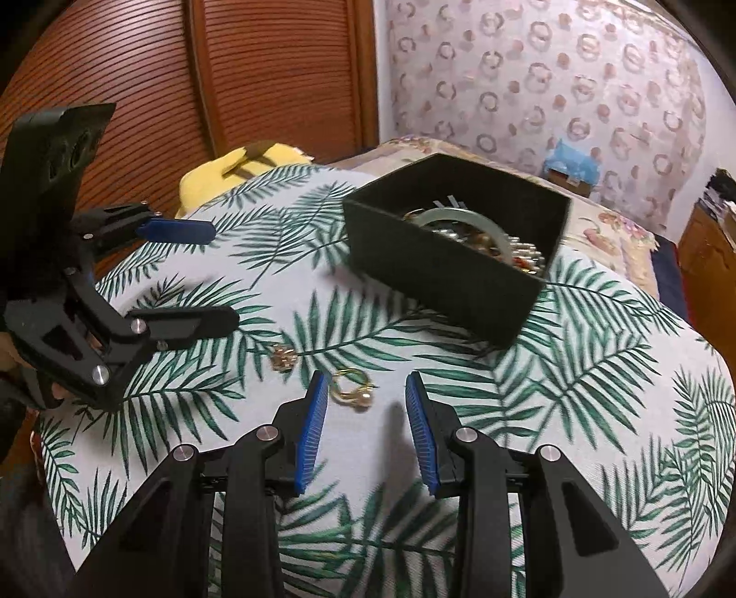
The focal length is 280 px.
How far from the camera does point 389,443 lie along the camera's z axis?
0.12 meters

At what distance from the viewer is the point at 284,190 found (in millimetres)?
319

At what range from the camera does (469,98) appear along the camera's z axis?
1.44 metres

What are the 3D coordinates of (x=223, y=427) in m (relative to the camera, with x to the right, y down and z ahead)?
(-0.077, 0.063, 0.130)

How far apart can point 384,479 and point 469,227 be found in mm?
173

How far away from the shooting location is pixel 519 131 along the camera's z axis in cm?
140.6

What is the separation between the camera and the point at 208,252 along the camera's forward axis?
242 mm

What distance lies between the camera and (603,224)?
30.46 inches

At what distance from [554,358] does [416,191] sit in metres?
0.17

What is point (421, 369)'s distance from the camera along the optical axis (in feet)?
0.49

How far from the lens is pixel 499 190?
0.668 ft

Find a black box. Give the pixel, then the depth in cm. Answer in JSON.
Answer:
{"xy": [442, 276], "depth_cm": 15.0}

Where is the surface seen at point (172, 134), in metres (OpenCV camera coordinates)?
(-0.570, -0.517, 0.564)

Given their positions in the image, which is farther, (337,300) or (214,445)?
(337,300)

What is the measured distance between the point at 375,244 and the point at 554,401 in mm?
142

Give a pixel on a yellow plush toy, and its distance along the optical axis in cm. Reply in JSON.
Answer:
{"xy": [239, 170], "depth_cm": 58.0}

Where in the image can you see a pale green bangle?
[465, 219]

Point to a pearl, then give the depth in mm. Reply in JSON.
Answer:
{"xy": [352, 388], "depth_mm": 144}

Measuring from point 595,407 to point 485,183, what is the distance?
191 mm

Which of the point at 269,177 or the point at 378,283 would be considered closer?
the point at 378,283

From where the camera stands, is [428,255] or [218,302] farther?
[218,302]
